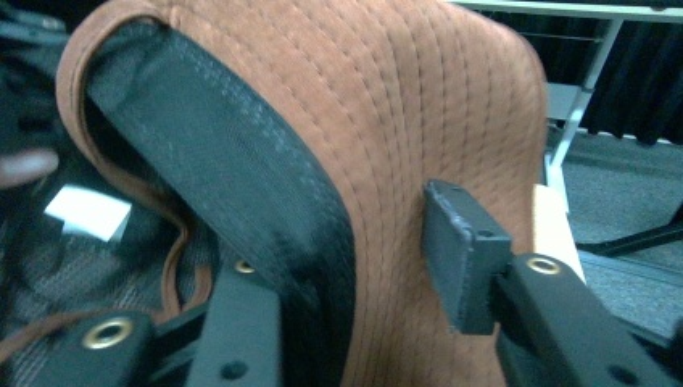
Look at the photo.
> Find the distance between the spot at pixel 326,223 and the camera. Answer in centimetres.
Around 7.3cm.
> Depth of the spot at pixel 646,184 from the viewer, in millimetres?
Around 1543mm.
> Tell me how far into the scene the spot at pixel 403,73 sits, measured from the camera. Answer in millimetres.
Around 86mm.
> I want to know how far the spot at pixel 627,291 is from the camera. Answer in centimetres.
Around 107.7cm.
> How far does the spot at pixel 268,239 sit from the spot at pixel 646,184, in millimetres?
Around 2014mm.
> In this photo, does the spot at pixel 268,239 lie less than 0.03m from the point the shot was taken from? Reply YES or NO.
NO.
